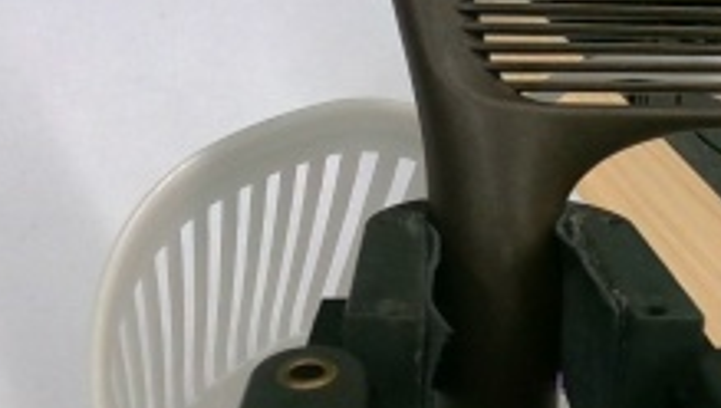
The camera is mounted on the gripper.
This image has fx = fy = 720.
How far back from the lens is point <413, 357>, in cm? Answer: 7
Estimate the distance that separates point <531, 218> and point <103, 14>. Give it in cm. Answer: 24
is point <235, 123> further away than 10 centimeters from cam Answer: yep
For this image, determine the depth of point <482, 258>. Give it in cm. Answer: 9
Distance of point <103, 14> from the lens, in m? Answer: 0.29
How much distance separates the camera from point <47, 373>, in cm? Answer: 19
